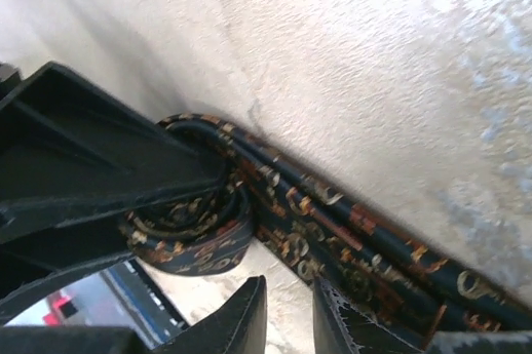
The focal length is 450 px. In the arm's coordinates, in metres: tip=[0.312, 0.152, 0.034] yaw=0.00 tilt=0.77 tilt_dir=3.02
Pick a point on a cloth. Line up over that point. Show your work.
Cloth: pixel (420, 292)
Spot straight below the gripper: (322, 249)
Offset right in the image: about 0.037 m
Offset up in the image: about 0.009 m, ignoring height (the point only appears below the landing spot because of the viewpoint)
Image right, in the arm's axes = (cos(yaw), sin(yaw)) = (cos(0.00), sin(0.00)) = (1.000, 0.000)
Image up, in the arm's axes = (-sin(yaw), cos(yaw)) = (0.000, 1.000)
Move = offset right * image right + offset up * image up = 0.037 * (1.000, 0.000) + 0.009 * (0.000, 1.000) = (0.037, 0.009) m
Goal = tip + move = (0.312, 0.152) + (0.037, 0.009) = (0.349, 0.161) m
Distance to move = sqrt(0.037^2 + 0.009^2) = 0.038 m
Lined up to begin with (within 0.02 m)? 0.038 >= 0.02, so no
